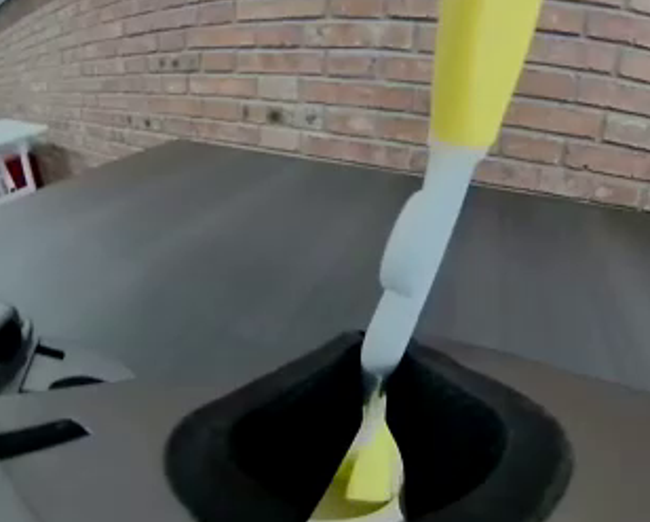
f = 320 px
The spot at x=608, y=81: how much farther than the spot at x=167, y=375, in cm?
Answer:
It's 7.3 centimeters farther away.
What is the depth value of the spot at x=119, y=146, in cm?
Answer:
Looks like 105.7 centimeters.
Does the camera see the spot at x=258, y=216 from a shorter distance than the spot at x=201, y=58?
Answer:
yep
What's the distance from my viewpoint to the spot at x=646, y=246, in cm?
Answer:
Roughly 34.8 centimeters.
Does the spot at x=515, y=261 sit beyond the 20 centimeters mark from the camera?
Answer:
yep
